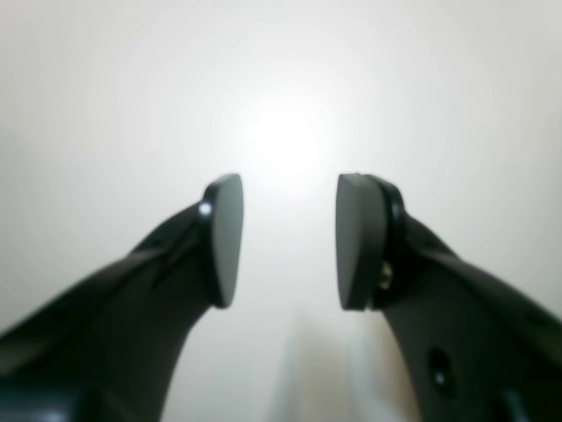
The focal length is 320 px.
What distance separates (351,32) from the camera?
0.254m

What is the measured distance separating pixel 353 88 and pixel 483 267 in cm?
15.5

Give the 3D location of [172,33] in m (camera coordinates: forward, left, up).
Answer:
(0.299, 0.099, 0.164)

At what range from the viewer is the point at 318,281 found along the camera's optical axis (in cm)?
21.3

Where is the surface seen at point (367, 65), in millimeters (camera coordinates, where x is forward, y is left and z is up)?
(244, -67, 112)

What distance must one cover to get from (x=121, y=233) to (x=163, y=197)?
0.142 feet

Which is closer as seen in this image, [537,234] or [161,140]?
[537,234]

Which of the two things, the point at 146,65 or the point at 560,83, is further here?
the point at 146,65

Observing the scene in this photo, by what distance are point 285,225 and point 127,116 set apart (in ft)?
0.577

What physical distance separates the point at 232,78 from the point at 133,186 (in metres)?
0.121

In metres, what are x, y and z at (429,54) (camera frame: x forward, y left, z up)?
(0.234, -0.112, 0.117)

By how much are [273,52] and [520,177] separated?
207 millimetres

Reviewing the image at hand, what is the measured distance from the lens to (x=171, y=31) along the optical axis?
29.9 cm

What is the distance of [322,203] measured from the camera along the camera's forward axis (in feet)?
0.742

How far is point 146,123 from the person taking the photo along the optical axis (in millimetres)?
278

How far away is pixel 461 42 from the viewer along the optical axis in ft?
0.756

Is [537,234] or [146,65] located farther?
[146,65]

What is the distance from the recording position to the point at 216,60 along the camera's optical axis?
27.9 cm

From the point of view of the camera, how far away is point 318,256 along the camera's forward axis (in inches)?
8.57

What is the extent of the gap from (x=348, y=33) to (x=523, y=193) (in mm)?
177

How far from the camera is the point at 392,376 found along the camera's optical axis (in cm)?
19.0
